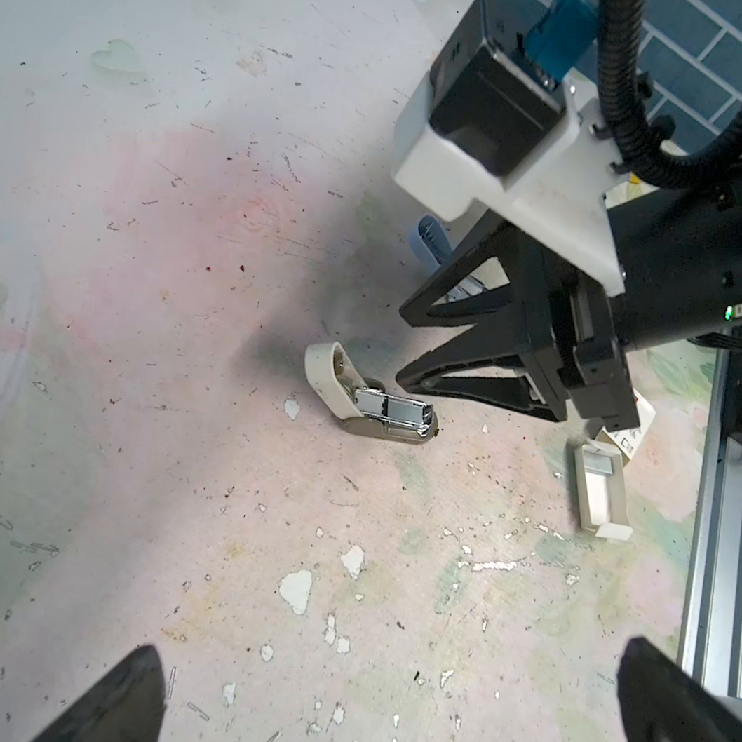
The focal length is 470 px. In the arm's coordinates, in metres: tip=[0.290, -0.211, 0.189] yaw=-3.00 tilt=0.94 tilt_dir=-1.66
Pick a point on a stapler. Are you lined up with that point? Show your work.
Stapler: pixel (365, 409)
Going straight down, the gripper lands at: (280, 644)
Gap right in the picture ≈ 0.036 m
Gap up in the picture ≈ 0.117 m
Picture right, in the arm's axes = (cos(yaw), sin(yaw)) = (cos(-3.00), sin(-3.00)) = (-0.990, -0.141)
Picture up, in the arm's axes = (-sin(yaw), cos(yaw)) = (0.141, -0.990)
Move = gap right * picture right + gap up * picture up = 0.036 * (-0.990, -0.141) + 0.117 * (0.141, -0.990) = (-0.019, -0.121) m
Goal = tip + move = (0.290, -0.211) + (-0.019, -0.121) = (0.271, -0.332) m
Distance to move = sqrt((-0.019)^2 + (-0.121)^2) = 0.122 m
Lined up (within 0.02 m)? 0.122 >= 0.02, so no
